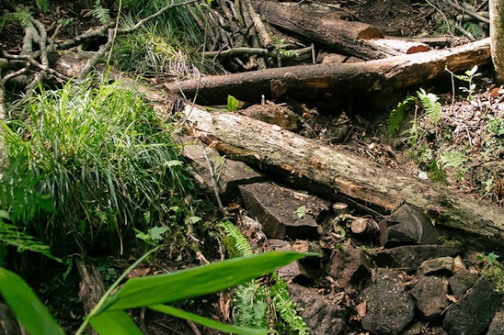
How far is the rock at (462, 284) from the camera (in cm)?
313.9
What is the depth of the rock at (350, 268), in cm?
313.9
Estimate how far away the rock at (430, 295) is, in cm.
306.8
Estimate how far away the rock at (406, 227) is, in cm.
331.2
